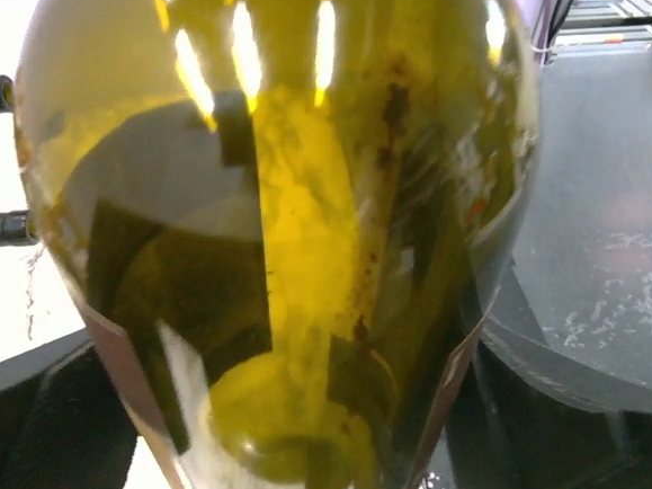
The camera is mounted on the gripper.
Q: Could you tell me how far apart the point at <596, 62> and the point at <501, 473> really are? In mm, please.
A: 773 millimetres
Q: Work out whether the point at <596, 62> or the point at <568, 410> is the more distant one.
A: the point at <596, 62>
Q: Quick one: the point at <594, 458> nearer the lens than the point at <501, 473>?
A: yes
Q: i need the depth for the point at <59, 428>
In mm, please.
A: 84 millimetres
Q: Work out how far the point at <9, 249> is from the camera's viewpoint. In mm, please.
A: 469 millimetres
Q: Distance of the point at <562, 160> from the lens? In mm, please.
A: 557 millimetres
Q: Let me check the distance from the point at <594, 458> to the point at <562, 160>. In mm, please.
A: 562 millimetres
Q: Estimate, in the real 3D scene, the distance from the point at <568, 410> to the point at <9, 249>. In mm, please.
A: 528 millimetres
